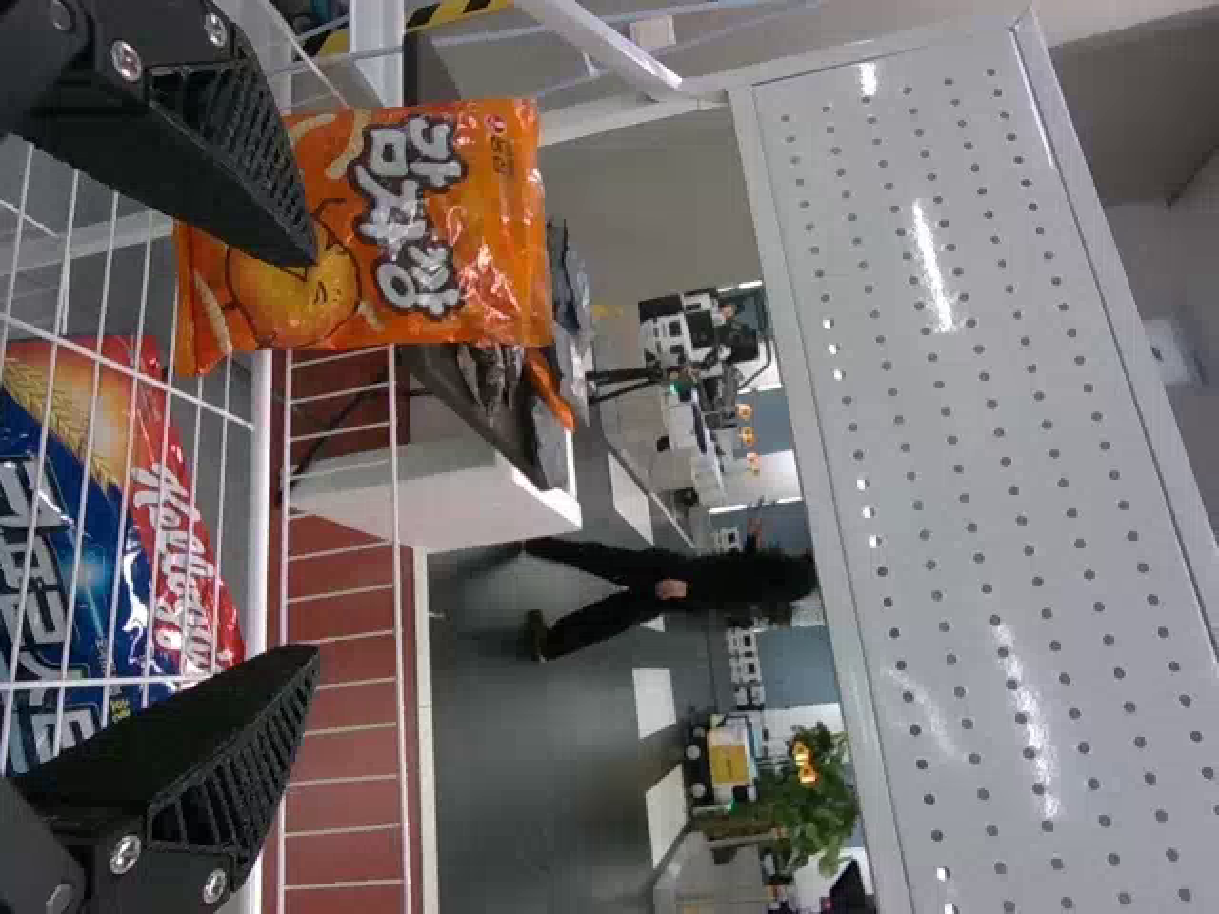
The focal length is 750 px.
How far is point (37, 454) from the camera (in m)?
0.370
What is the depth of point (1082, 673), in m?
0.364
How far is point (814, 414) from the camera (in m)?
0.422
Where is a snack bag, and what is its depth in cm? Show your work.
Location: (425, 195)
Edges: (345, 111), (365, 345)
Size in pixels = √((365 - 345)² + (345 - 111)²) = 235 px
Actual size ≈ 13.8 cm
Distance from the camera = focal length × actual size / size in pixels = 750 × 13.8 / 235 = 44.0 cm
